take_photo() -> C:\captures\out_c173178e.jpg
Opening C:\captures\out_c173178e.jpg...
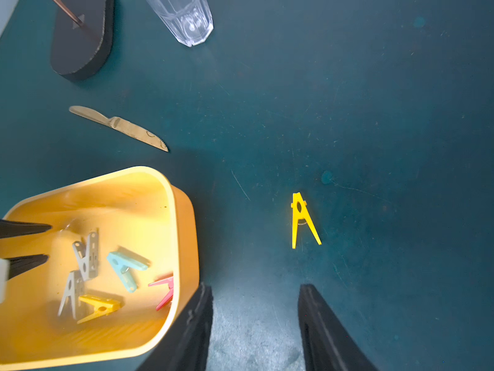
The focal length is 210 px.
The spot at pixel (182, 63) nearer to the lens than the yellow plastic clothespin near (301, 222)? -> no
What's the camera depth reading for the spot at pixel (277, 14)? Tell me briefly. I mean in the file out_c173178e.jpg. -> About 32.1cm.
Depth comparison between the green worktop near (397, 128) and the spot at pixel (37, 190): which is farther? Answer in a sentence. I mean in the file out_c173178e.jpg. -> The spot at pixel (37, 190) is the farther one.
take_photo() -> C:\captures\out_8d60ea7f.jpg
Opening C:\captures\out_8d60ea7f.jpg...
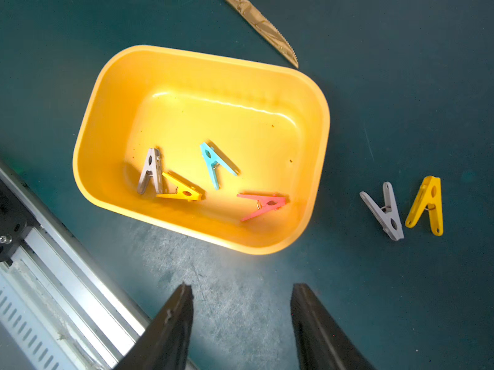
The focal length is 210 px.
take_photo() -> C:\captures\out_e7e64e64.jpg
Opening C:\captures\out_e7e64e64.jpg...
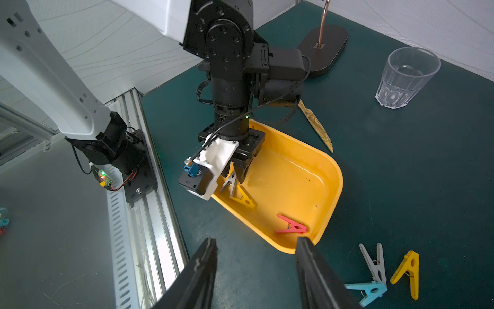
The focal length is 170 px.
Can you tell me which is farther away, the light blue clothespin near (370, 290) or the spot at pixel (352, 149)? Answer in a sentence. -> The spot at pixel (352, 149) is deeper.
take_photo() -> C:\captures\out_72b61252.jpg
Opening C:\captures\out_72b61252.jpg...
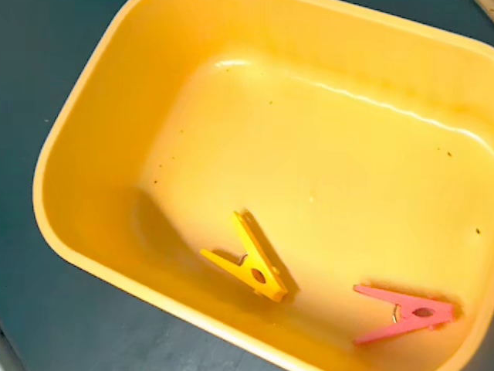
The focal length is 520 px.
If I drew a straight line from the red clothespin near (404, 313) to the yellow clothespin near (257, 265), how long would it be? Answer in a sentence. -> It's about 8.8cm.
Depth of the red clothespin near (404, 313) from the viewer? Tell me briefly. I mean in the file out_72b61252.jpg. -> 26.3cm.
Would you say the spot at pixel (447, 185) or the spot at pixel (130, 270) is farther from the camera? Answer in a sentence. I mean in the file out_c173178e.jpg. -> The more distant is the spot at pixel (130, 270).
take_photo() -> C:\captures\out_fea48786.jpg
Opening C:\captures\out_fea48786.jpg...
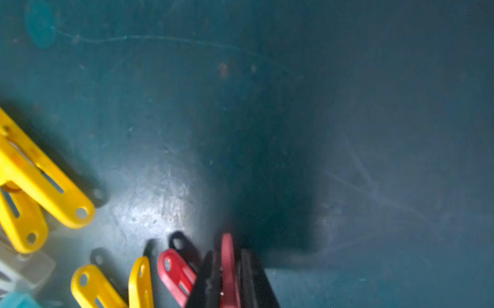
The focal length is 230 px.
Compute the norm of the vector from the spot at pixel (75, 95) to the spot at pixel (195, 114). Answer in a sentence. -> It comes to 4.5cm.
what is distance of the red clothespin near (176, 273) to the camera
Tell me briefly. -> Somewhere near 9.8cm.
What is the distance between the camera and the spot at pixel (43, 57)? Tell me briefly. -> Looks like 7.3cm.
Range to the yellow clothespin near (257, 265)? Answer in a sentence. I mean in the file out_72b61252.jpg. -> Its depth is about 30.2cm.
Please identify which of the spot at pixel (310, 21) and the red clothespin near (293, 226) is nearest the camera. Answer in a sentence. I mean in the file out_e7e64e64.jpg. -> The red clothespin near (293, 226) is closest.
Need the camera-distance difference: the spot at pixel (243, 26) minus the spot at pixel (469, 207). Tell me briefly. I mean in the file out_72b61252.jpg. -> 7.0cm farther.
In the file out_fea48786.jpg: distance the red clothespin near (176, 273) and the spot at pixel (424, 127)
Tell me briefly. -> About 10.9cm apart.
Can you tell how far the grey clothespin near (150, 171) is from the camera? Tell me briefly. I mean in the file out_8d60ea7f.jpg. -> About 25.7cm.
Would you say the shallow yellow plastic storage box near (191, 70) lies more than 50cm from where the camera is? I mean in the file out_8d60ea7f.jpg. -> no
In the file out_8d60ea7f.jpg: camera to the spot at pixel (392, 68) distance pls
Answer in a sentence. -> It's roughly 26.4cm from the lens.
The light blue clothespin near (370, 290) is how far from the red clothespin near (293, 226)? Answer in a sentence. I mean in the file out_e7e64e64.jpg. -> It comes to 13.1cm.
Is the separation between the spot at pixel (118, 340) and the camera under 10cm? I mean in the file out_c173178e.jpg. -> no
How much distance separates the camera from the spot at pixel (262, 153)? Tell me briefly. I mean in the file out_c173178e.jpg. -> Roughly 27.0cm.
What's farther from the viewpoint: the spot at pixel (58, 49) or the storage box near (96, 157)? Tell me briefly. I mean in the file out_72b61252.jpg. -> The spot at pixel (58, 49), by depth.
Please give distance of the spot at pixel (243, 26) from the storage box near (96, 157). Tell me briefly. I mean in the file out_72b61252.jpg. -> approx 11.5cm
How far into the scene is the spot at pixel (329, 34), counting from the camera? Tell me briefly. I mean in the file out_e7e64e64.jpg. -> Depth: 57.3cm.
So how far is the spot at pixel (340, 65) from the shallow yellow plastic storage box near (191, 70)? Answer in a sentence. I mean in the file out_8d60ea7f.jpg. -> That's roughly 18.7cm.
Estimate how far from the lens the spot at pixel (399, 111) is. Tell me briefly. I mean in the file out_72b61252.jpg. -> Around 31.4cm.
